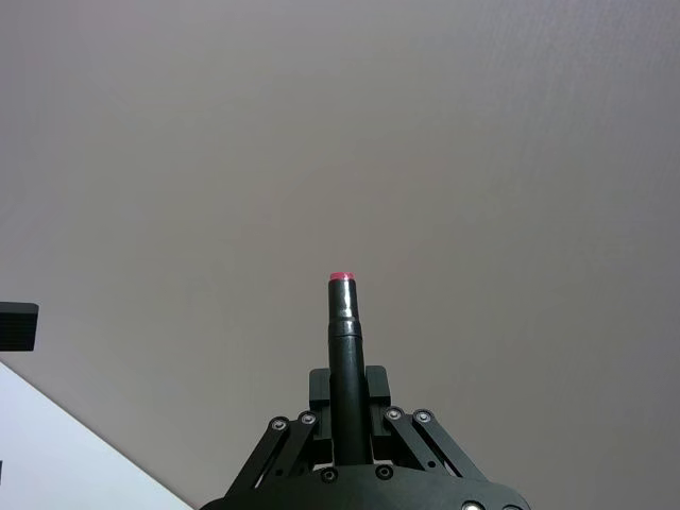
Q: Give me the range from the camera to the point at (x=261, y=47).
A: From the lens, the point at (x=261, y=47) is about 0.327 metres away.
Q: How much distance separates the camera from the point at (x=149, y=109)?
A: Measured from the camera, the point at (x=149, y=109) is 0.373 metres away.
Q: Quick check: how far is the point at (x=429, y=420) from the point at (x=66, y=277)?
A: A string stretched from the point at (x=429, y=420) to the point at (x=66, y=277) would measure 0.409 metres.
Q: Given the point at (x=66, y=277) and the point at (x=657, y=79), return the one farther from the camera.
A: Measured from the camera, the farther of the point at (x=66, y=277) and the point at (x=657, y=79) is the point at (x=66, y=277).
